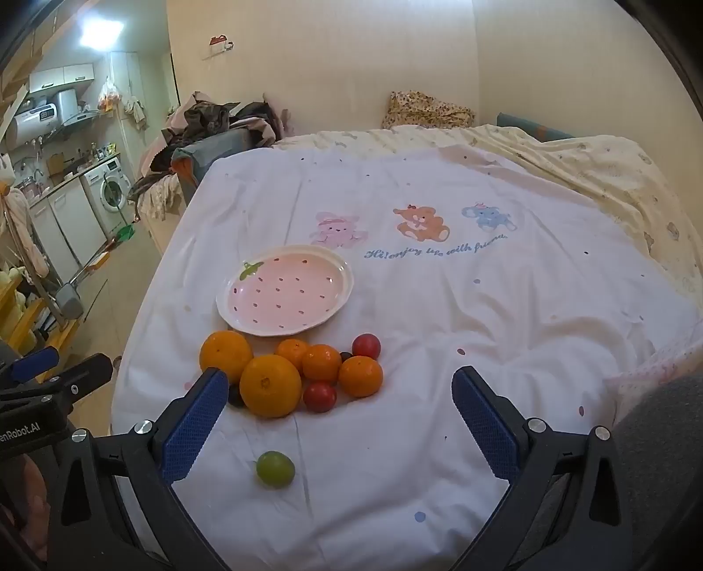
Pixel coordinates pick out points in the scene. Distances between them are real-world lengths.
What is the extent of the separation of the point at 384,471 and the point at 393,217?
18.27 inches

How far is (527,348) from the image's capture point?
0.879 feet

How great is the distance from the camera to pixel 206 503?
0.531 feet

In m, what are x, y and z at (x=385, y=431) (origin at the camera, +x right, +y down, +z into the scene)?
(0.039, 0.122, 0.211)

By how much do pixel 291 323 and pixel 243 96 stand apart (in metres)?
1.671

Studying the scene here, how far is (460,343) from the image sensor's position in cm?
28.6

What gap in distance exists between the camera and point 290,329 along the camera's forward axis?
0.306 m

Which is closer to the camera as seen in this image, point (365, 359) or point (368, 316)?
point (365, 359)

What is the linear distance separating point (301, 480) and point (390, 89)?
6.284 ft

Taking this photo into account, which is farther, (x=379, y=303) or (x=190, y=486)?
(x=379, y=303)

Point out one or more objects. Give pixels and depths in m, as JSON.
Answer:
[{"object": "white sheet", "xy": [460, 351], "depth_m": 0.274}]

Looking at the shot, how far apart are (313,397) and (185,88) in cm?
200.0

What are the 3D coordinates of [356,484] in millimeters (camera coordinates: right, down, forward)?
(13, 154, 177)

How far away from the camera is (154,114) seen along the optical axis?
2188 millimetres

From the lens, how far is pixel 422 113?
140.3 centimetres

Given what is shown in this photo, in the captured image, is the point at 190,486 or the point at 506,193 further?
the point at 506,193

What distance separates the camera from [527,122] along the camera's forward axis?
99.6cm

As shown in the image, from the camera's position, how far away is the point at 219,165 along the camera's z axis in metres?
0.631
